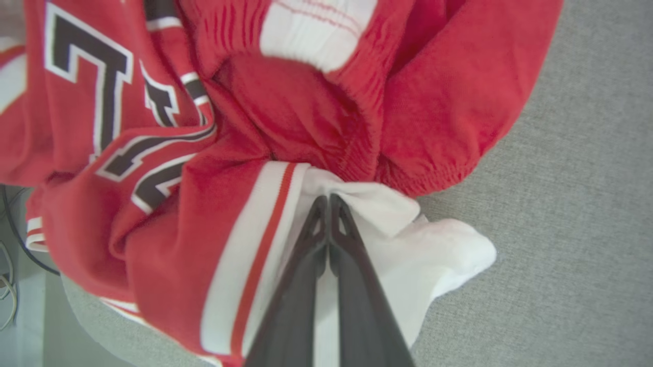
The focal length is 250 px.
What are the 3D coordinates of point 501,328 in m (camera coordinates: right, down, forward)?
(0.101, 0.087, 0.137)

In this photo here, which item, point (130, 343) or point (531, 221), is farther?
point (130, 343)

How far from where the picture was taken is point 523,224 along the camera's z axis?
0.405 feet

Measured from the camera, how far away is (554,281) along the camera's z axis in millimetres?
127

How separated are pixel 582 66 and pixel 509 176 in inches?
2.45

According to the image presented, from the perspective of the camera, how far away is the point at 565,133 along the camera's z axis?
0.115 metres

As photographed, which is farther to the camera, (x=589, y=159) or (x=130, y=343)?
(x=130, y=343)

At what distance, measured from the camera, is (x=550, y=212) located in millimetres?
121

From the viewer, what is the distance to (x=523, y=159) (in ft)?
0.390

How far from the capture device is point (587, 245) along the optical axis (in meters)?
0.121

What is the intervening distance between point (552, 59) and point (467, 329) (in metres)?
0.148

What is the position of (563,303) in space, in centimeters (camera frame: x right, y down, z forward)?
(13.1, 7.0, 12.8)

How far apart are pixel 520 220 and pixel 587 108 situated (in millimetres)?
62

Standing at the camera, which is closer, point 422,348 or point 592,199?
point 592,199

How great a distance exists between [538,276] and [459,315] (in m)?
0.047

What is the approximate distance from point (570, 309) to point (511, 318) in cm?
3.2

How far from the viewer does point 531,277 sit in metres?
0.128

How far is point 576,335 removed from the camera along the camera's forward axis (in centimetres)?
13.1

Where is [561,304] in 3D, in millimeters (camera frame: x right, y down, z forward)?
(130, 70, 129)

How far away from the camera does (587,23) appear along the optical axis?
10.9 cm
